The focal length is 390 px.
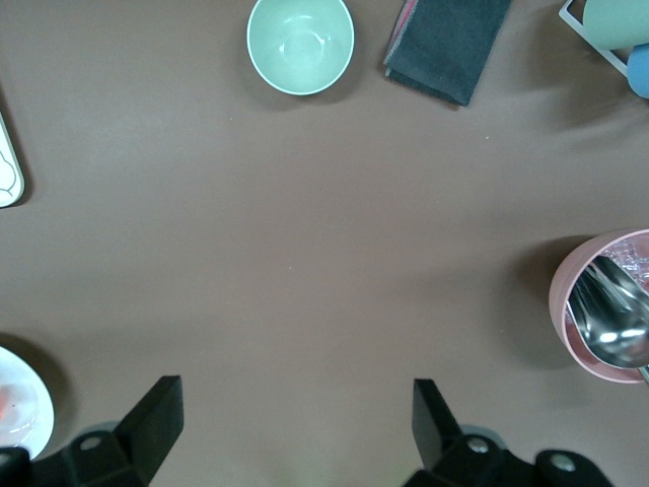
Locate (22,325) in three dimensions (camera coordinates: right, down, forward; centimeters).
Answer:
(-45.1, 11.9, 57.6)

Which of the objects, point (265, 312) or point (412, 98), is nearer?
point (412, 98)

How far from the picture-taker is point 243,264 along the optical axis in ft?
1.812

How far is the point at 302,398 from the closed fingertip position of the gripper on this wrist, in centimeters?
47.1

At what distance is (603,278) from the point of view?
19.52 inches

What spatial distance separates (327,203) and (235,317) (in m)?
0.212

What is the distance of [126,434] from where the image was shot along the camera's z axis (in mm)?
113

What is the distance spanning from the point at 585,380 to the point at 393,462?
32.1 cm

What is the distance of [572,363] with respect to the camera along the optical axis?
584 millimetres

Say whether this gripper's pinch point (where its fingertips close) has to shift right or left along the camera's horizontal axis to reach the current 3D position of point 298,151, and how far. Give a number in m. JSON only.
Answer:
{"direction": "left", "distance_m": 0.027}

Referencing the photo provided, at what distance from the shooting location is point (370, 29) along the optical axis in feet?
1.586

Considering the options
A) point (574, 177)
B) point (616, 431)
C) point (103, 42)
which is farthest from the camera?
point (616, 431)

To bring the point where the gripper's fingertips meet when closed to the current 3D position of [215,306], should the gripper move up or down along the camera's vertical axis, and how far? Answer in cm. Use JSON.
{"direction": "down", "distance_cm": 3.0}

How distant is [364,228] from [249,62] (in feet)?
0.853

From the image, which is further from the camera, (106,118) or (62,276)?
(62,276)

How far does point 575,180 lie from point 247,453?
24.85 inches

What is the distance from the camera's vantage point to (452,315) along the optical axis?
0.568 meters

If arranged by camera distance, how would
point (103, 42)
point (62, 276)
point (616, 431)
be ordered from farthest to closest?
point (616, 431), point (62, 276), point (103, 42)

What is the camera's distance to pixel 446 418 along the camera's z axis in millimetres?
118

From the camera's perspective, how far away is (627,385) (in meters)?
0.591

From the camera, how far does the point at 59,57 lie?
49.2cm

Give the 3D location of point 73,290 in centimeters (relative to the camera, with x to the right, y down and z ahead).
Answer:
(-36.7, 6.6, 56.3)

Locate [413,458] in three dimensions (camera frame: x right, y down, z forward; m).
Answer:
(0.138, 0.341, 0.624)

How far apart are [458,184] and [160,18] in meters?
0.433

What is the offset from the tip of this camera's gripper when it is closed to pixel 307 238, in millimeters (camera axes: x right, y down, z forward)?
(-16, -68, 380)

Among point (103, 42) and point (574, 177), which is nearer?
point (103, 42)

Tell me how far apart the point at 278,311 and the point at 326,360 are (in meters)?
0.104
